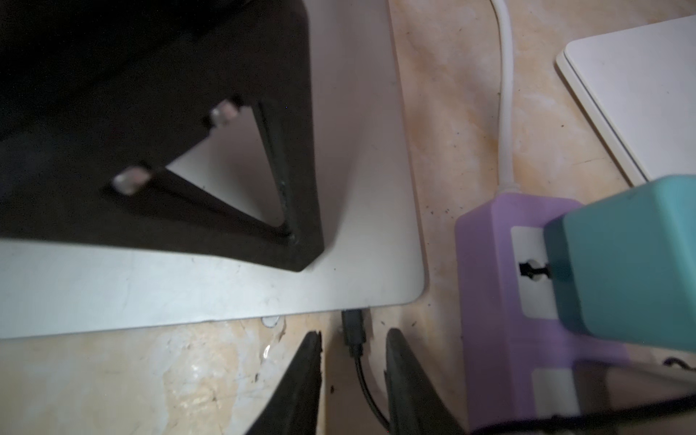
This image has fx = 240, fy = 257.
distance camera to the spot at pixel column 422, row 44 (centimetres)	17.1
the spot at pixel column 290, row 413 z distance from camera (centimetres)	6.4
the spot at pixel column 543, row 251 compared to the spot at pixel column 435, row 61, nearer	spot at pixel column 543, row 251
